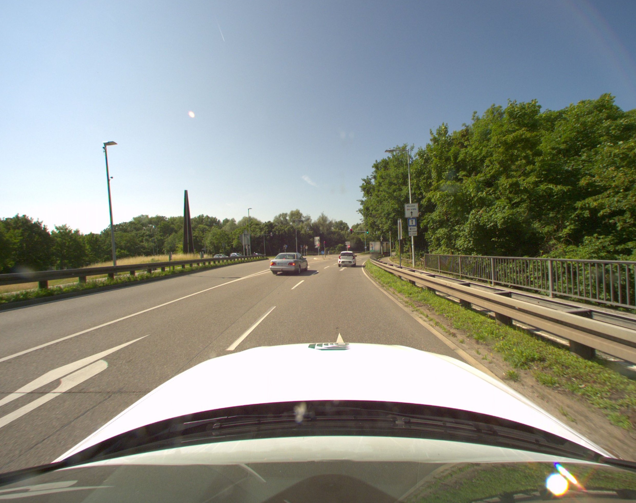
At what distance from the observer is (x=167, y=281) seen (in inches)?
529

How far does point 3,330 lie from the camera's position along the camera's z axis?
5.25 meters

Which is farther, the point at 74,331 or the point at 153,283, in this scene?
the point at 153,283

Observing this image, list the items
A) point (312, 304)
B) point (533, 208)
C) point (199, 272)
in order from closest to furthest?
point (312, 304) < point (533, 208) < point (199, 272)

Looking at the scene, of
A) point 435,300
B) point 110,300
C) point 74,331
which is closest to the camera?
point 74,331

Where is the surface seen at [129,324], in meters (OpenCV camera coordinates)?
(-4.07, 1.55, 5.58)

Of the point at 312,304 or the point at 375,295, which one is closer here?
the point at 312,304

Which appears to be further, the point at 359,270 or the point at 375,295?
the point at 359,270

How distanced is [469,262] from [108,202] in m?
20.6

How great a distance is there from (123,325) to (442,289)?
23.7 feet

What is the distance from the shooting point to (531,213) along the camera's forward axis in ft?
35.6

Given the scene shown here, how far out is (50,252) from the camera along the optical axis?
62327mm

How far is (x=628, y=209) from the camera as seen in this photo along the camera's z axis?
6945 millimetres

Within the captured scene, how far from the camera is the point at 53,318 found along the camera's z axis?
20.3ft

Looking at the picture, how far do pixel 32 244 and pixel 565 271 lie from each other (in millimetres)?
88486

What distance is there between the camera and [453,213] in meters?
12.4

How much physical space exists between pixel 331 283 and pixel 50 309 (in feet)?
30.7

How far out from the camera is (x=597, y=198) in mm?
8410

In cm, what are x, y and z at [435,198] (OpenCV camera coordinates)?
(578, -258, 1206)

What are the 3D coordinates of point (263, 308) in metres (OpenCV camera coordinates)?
(-1.47, 1.53, 6.89)

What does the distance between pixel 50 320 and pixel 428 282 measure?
9419 mm

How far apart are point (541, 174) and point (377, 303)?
9.08m

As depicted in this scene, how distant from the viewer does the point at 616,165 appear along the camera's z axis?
901 centimetres
